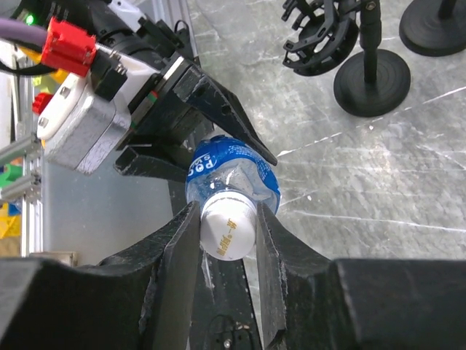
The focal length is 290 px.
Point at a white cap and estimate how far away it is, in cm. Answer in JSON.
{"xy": [228, 211], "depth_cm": 13.4}
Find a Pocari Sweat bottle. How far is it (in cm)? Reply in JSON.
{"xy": [230, 178], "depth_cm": 17.2}
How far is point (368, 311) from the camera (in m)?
0.030
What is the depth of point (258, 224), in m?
0.110
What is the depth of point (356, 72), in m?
0.445
